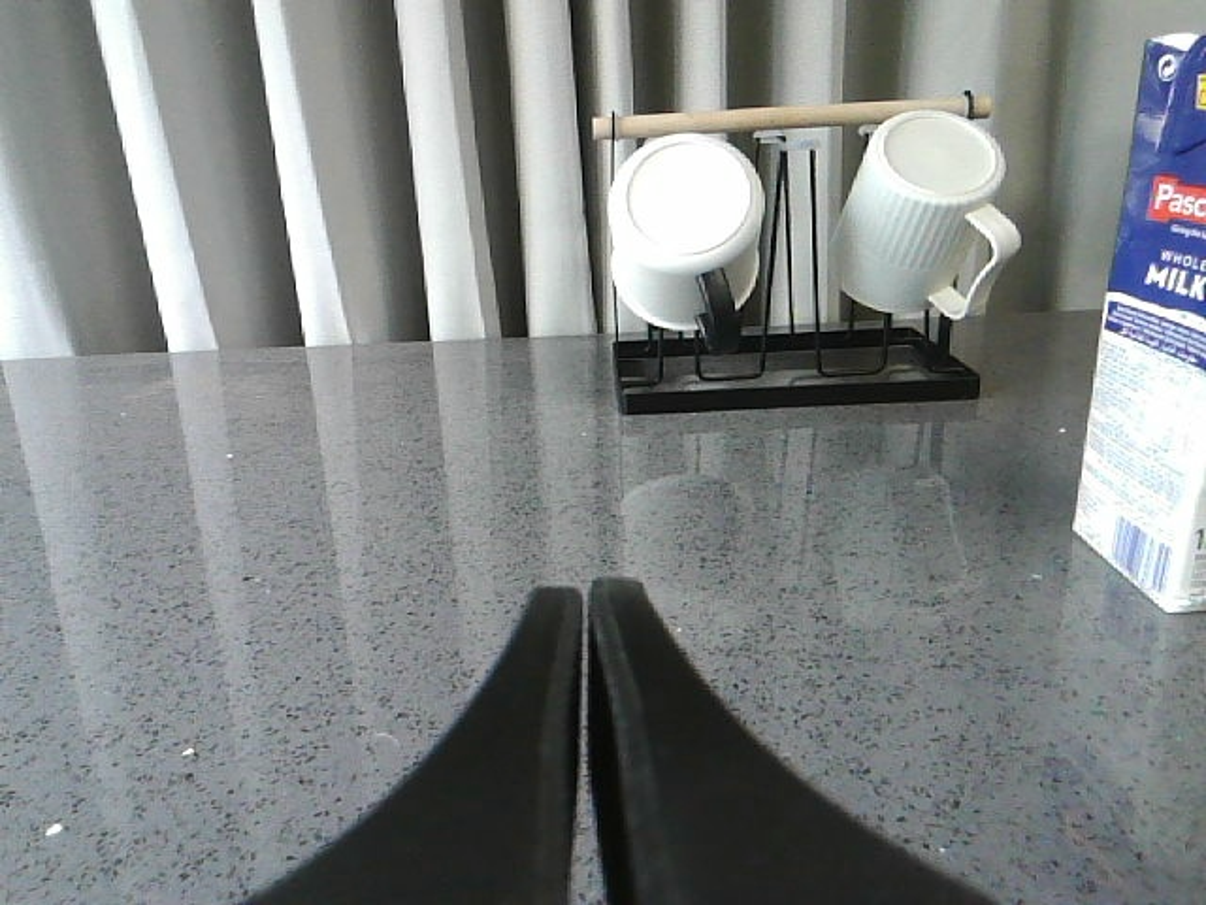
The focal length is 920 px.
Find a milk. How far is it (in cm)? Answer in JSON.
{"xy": [1154, 321], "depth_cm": 34.7}
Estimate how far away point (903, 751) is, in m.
0.28
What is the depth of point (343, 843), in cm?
6.4
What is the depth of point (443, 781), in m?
0.07
